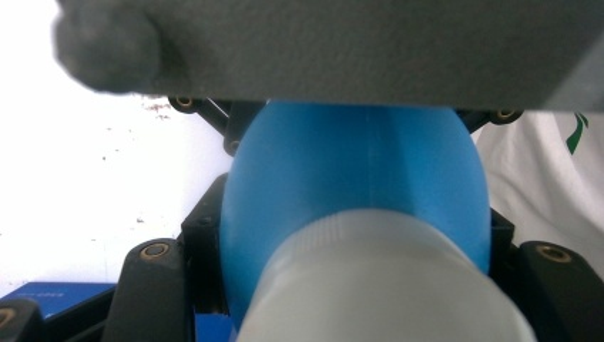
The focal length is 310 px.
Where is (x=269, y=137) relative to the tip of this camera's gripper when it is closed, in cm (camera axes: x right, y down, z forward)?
(-1.8, -1.6, -3.1)

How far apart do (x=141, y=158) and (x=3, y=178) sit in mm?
148

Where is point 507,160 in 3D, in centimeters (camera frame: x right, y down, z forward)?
(25.3, -1.4, 37.8)

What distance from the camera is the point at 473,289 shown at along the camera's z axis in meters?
0.05

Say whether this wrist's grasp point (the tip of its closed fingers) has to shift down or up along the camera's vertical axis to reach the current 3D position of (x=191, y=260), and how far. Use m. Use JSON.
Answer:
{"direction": "down", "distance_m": 0.019}

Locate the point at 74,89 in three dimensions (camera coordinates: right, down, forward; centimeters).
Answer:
(-23.2, -8.4, 31.2)

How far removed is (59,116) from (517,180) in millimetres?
522

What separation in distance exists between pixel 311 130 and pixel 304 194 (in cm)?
1.6

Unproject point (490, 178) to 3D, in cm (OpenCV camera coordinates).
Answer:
(24.3, 1.0, 39.7)

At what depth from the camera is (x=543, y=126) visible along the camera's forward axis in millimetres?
349

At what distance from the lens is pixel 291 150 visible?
0.255ft

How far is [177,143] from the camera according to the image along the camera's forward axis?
0.33 metres

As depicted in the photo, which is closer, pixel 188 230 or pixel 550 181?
pixel 188 230

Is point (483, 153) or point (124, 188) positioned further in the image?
point (483, 153)

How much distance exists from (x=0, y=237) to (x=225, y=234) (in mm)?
402

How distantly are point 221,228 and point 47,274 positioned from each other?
38.2cm

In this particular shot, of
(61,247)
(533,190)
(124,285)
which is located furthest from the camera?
(533,190)

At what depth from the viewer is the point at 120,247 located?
1.126 ft

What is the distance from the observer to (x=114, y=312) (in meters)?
0.06

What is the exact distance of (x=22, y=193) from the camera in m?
0.33

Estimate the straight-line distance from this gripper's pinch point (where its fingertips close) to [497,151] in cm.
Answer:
36.0

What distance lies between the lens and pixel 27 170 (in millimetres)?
325

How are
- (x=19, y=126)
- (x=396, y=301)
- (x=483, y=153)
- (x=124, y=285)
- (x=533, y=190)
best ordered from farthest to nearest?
(x=483, y=153) > (x=533, y=190) > (x=19, y=126) > (x=124, y=285) > (x=396, y=301)

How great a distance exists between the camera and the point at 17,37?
0.30m

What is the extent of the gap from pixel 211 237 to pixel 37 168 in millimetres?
347

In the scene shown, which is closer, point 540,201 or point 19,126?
point 19,126

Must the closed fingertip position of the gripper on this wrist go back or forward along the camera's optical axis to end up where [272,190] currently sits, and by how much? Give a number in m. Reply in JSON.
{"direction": "back", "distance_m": 0.036}
